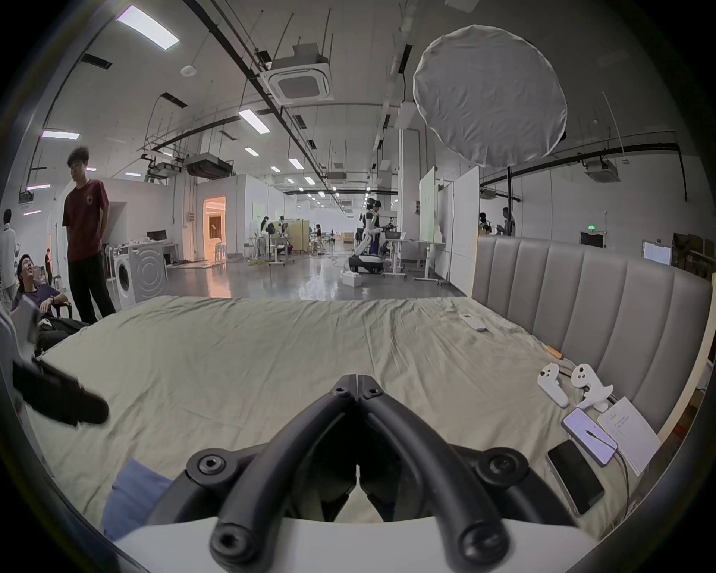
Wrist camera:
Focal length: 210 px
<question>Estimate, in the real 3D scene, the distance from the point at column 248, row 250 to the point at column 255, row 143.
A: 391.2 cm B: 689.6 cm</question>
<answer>A</answer>
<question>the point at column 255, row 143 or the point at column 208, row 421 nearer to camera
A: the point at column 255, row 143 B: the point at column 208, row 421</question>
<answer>B</answer>
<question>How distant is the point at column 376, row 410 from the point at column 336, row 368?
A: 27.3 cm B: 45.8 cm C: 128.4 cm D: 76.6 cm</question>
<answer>B</answer>
